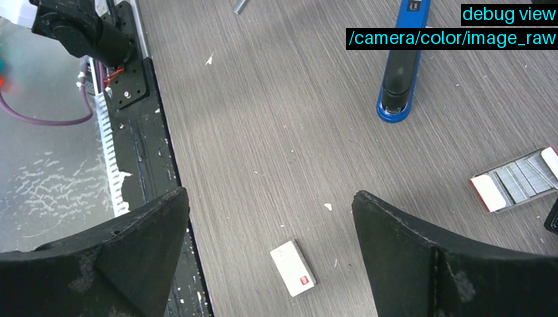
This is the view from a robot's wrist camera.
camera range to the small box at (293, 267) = 32.7 cm
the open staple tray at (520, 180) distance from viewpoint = 27.1 cm
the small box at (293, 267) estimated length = 5.6 cm
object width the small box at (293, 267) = 3.4 cm
